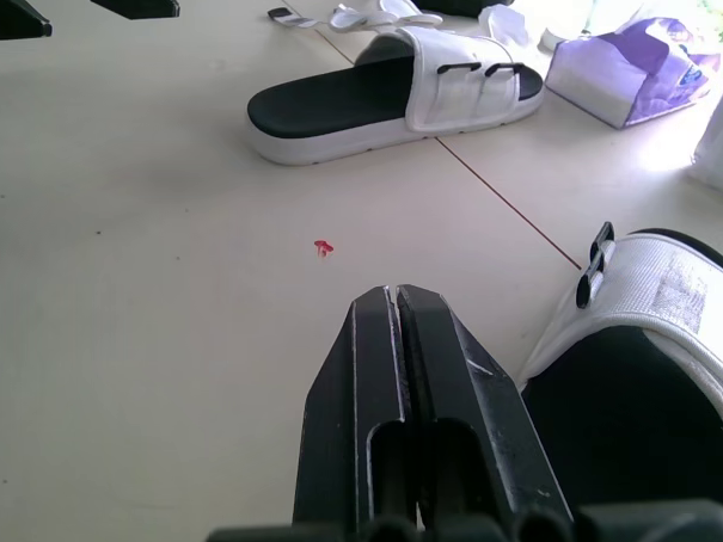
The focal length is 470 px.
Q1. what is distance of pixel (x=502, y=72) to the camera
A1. Its depth is about 36.7 cm.

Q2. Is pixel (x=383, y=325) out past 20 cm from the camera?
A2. no

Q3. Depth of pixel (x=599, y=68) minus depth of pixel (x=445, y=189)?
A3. 6.3 cm more distance.

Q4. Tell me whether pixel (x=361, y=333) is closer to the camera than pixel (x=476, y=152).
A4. yes

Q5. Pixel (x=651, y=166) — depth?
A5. Looks like 38.3 cm.

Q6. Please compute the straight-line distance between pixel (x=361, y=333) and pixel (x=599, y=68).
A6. ~43.4 cm

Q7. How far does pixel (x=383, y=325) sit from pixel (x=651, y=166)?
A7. Somewhere around 40.0 cm.

